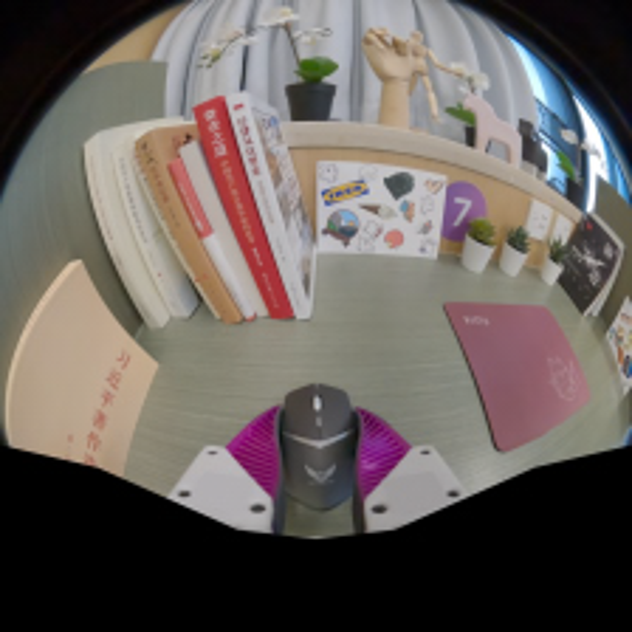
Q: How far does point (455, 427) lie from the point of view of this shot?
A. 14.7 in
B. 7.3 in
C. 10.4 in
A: B.
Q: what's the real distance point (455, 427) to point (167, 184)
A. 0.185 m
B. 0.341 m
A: B.
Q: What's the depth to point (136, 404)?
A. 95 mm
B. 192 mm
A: B.
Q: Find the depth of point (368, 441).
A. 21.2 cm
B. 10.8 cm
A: B.
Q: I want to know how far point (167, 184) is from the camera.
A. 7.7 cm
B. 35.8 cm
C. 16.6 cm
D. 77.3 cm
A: C.
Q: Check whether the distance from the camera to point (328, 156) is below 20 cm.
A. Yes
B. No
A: B.
